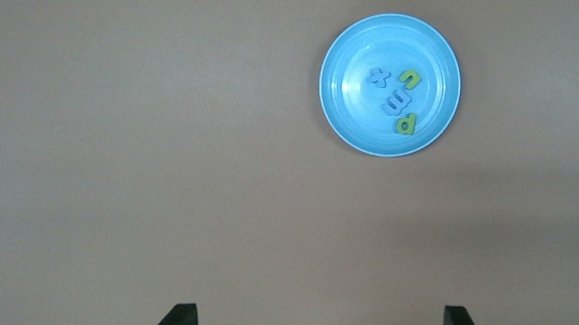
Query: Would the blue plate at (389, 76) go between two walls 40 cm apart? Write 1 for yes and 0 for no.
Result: 1
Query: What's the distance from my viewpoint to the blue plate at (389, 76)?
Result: 23.8 in.
